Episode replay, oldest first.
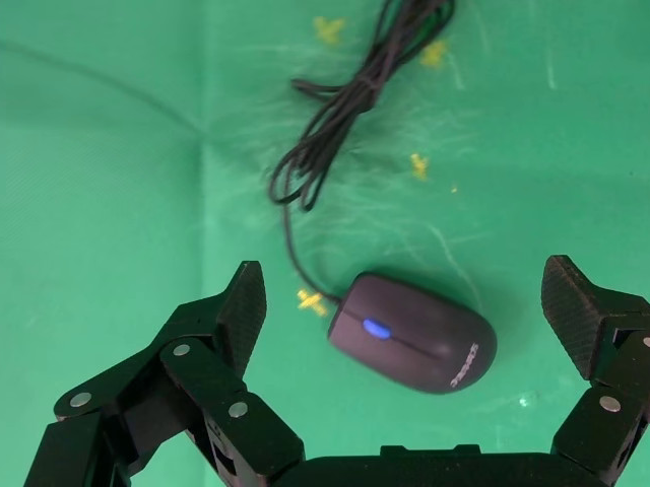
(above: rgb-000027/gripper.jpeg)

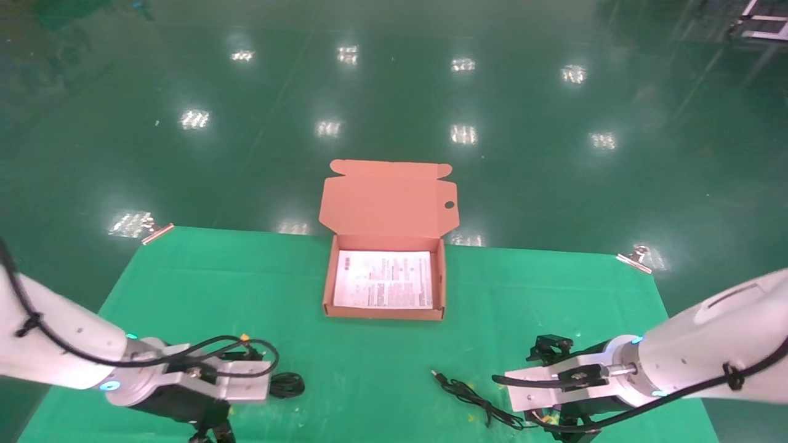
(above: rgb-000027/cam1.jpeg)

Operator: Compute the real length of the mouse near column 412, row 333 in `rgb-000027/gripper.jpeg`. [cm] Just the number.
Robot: 10
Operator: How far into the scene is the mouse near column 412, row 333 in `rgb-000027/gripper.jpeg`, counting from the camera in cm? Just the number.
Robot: 26
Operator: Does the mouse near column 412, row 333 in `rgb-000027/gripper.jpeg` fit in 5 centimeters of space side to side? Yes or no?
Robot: No.
